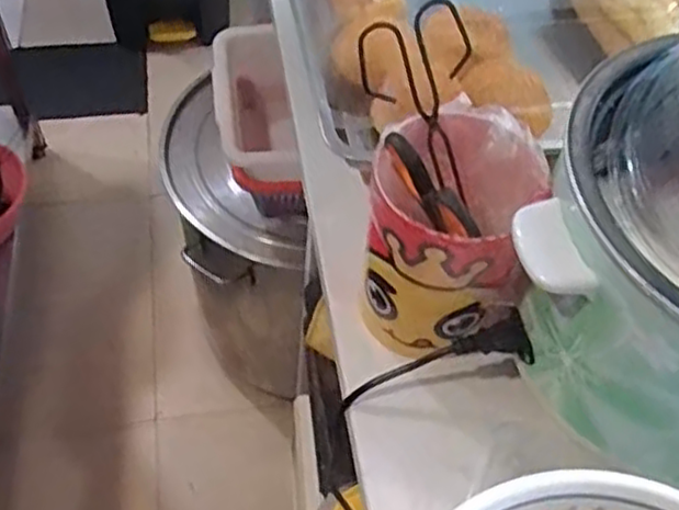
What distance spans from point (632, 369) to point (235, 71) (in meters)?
0.789

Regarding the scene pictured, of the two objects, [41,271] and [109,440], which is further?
[41,271]

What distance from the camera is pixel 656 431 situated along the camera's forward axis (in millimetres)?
499

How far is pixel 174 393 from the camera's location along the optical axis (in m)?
1.513

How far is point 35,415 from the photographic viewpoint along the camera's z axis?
154.2 centimetres

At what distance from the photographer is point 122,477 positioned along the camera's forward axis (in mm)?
1485

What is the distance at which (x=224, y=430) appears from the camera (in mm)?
1510

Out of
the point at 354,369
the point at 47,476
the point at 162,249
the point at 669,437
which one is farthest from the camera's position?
the point at 162,249

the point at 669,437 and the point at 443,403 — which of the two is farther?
the point at 443,403

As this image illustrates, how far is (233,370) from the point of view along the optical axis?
4.697 ft

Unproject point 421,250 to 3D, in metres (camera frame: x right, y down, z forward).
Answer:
(0.054, -0.003, 0.505)

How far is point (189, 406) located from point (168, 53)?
35.96 inches

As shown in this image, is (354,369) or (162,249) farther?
(162,249)

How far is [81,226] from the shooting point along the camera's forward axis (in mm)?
1766

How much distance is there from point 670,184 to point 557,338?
0.411 feet

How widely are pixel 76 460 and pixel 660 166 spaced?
4.362 feet

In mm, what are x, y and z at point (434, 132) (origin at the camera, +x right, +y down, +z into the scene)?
(68, -88, 557)

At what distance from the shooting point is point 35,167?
1778mm

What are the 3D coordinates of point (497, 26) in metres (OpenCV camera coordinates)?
(0.144, -0.208, 0.713)

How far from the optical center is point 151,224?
1.745 m

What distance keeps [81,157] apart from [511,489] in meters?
1.647

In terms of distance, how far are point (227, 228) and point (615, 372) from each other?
2.586 feet

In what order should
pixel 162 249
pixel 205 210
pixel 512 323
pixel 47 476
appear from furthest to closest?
pixel 162 249, pixel 47 476, pixel 205 210, pixel 512 323
